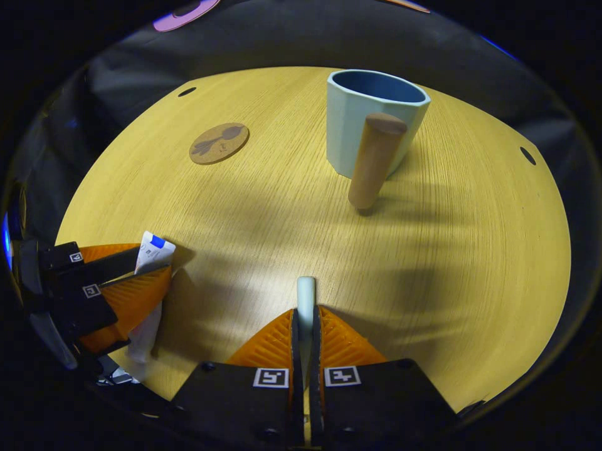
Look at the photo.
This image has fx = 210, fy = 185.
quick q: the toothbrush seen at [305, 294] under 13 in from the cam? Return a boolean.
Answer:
true
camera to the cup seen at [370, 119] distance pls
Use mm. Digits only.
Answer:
83
